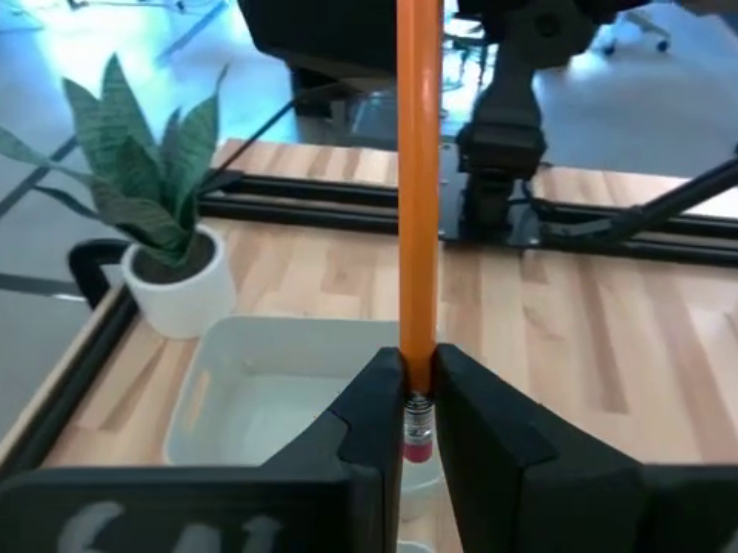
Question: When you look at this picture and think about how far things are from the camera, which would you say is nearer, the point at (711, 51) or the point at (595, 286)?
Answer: The point at (595, 286)

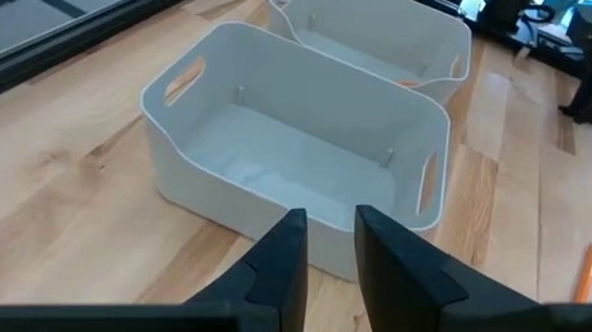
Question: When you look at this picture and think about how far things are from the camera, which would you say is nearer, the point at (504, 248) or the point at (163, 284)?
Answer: The point at (163, 284)

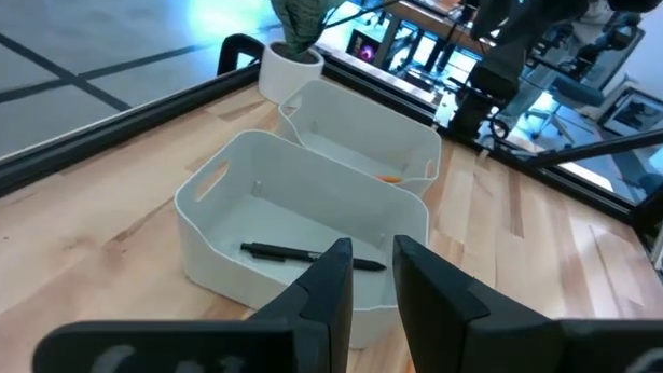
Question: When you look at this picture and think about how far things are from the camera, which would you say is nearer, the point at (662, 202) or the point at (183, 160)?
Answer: The point at (183, 160)

